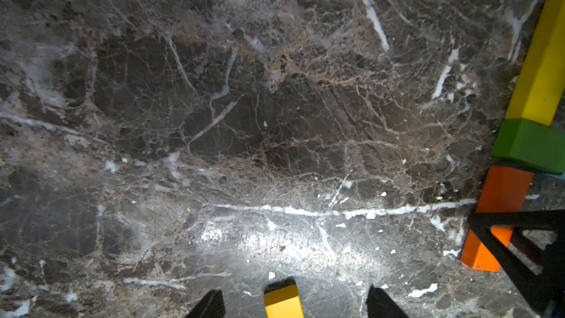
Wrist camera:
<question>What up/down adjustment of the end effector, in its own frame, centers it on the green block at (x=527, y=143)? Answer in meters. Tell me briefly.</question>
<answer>Move the gripper 0.036 meters up.</answer>
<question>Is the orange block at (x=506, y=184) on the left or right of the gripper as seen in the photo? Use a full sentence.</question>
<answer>To grasp the orange block at (x=506, y=184), the jaws have to slide right.</answer>
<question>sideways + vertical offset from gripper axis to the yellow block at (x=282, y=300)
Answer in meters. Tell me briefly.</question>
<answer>Shift 0.009 meters to the left and 0.071 meters down.</answer>
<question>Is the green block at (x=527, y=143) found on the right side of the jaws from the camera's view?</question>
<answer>Yes.</answer>
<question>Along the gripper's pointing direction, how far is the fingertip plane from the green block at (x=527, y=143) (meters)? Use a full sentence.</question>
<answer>The approach depth from the fingertips to the green block at (x=527, y=143) is about 0.104 meters.</answer>
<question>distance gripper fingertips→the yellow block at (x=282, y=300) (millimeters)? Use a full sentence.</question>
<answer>The gap from the gripper tips to the yellow block at (x=282, y=300) is around 86 millimeters.</answer>
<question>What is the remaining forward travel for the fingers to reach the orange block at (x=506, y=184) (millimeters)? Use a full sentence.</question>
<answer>Moving straight along its axis, the tool tip reaches the level of the orange block at (x=506, y=184) after 94 millimeters.</answer>
